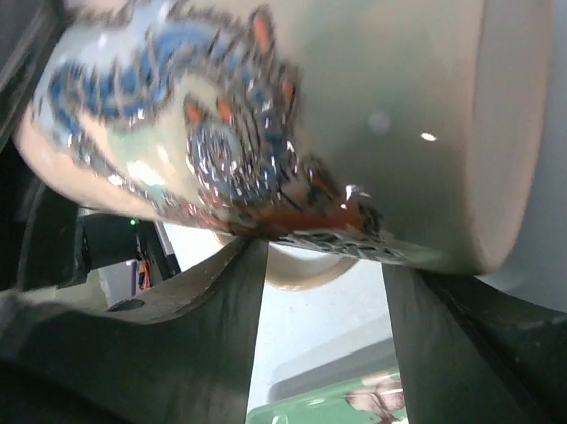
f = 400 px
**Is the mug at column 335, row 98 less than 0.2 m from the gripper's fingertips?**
Yes.

